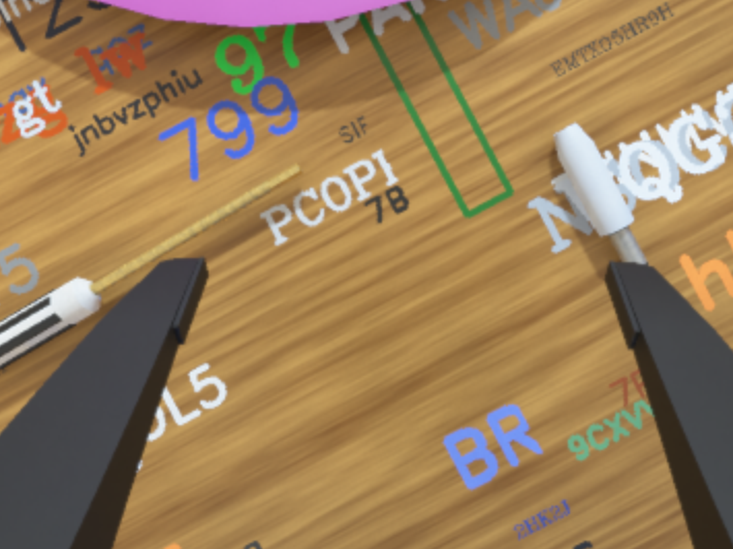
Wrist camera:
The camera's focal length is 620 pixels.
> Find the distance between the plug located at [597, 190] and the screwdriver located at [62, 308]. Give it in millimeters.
155 mm
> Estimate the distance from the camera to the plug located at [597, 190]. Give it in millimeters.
170 mm
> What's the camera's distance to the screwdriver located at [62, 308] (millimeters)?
185 mm
